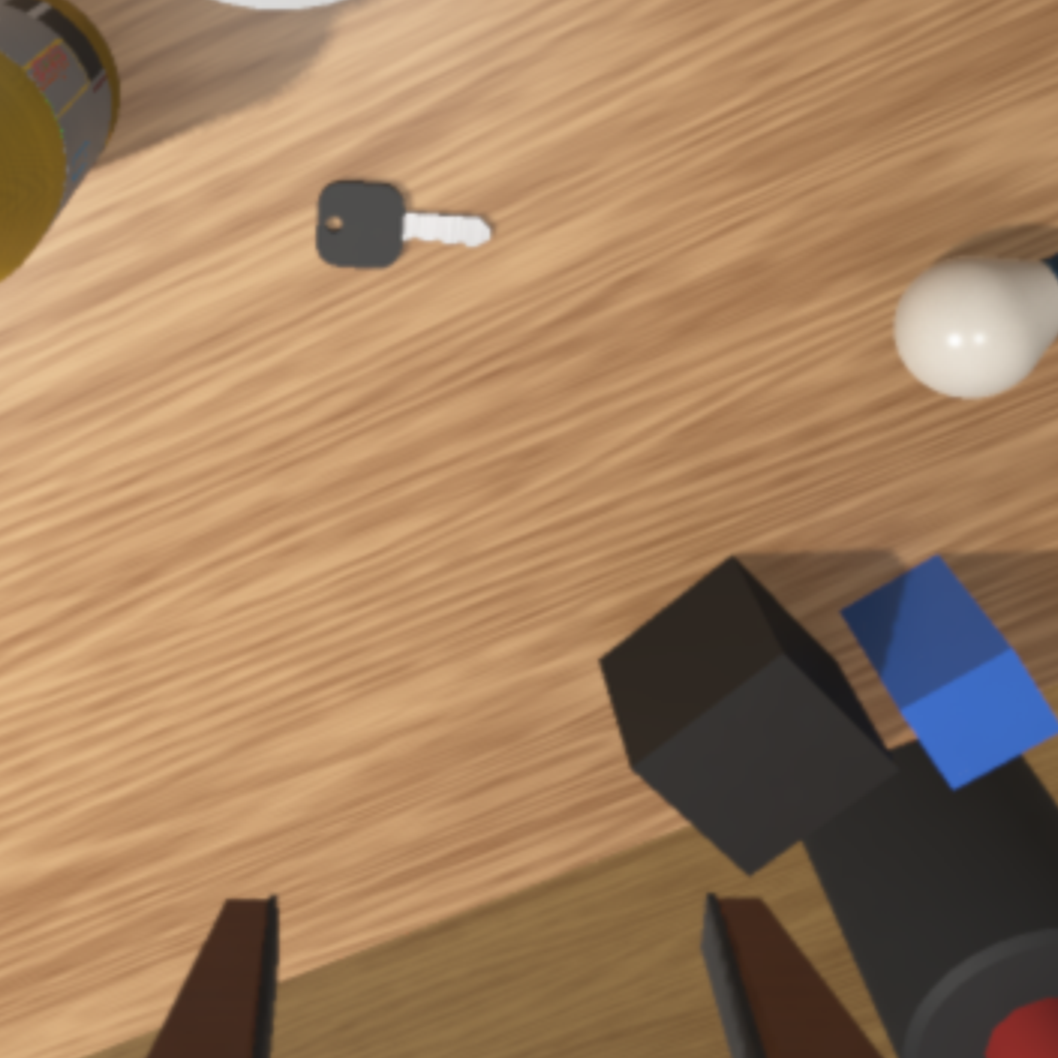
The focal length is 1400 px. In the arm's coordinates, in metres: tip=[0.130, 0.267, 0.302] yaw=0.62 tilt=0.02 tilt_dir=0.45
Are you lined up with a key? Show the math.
Key: pixel (383, 226)
Where the gripper would land: (397, 211)
Gap right in the picture ≈ -0.004 m
Gap up in the picture ≈ -0.004 m
Picture right, in the arm's axes = (cos(yaw), sin(yaw)) = (cos(0.62), sin(0.62)) = (0.814, 0.581)
Picture up, in the arm's axes = (-sin(yaw), cos(yaw)) = (-0.581, 0.814)
Move = gap right · picture right + gap up · picture up = -0.004 · (0.814, 0.581) + (-0.004) · (-0.581, 0.814) = (-0.001, -0.006) m
New position = tip + move = (0.130, 0.267) + (-0.001, -0.006) = (0.129, 0.261) m
Length of the move = √((-0.001)² + (-0.006)²) = 0.006 m
Lined up (within 0.02 m)? 0.006 < 0.02, so yes
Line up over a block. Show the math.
Block: pixel (951, 671)
Where the gripper would land: (397, 211)
Gap right in the picture ≈ 0.138 m
Gap up in the picture ≈ -0.111 m
Picture right, in the arm's axes = (cos(yaw), sin(yaw)) = (cos(0.62), sin(0.62)) = (0.814, 0.581)
Picture up, in the arm's axes = (-sin(yaw), cos(yaw)) = (-0.581, 0.814)
Move = gap right · picture right + gap up · picture up = 0.138 · (0.814, 0.581) + (-0.111) · (-0.581, 0.814) = (0.177, -0.010) m
New position = tip + move = (0.130, 0.267) + (0.177, -0.010) = (0.307, 0.257) m
Length of the move = √(0.177² + (-0.010)²) = 0.177 m
Lined up before moving (within 0.02 m)? 0.177 ≥ 0.02, so no
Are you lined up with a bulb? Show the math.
Bulb: pixel (1002, 314)
Where the gripper would land: (397, 211)
Gap right in the picture ≈ 0.141 m
Gap up in the picture ≈ -0.019 m
Picture right, in the arm's axes = (cos(yaw), sin(yaw)) = (cos(0.62), sin(0.62)) = (0.814, 0.581)
Picture up, in the arm's axes = (-sin(yaw), cos(yaw)) = (-0.581, 0.814)
Move = gap right · picture right + gap up · picture up = 0.141 · (0.814, 0.581) + (-0.019) · (-0.581, 0.814) = (0.126, 0.066) m
New position = tip + move = (0.130, 0.267) + (0.126, 0.066) = (0.256, 0.333) m
Length of the move = √(0.126² + 0.066²) = 0.142 m
Lined up (within 0.02 m)? 0.142 ≥ 0.02, so no
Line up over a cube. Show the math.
Cube: pixel (740, 719)
Where the gripper would land: (397, 211)
Gap right in the picture ≈ 0.084 m
Gap up in the picture ≈ -0.120 m
Picture right, in the arm's axes = (cos(yaw), sin(yaw)) = (cos(0.62), sin(0.62)) = (0.814, 0.581)
Picture up, in the arm's axes = (-sin(yaw), cos(yaw)) = (-0.581, 0.814)
Move = gap right · picture right + gap up · picture up = 0.084 · (0.814, 0.581) + (-0.120) · (-0.581, 0.814) = (0.138, -0.049) m
New position = tip + move = (0.130, 0.267) + (0.138, -0.049) = (0.268, 0.218) m
Length of the move = √(0.138² + (-0.049)²) = 0.146 m
Lined up before moving (within 0.02 m)? 0.146 ≥ 0.02, so no
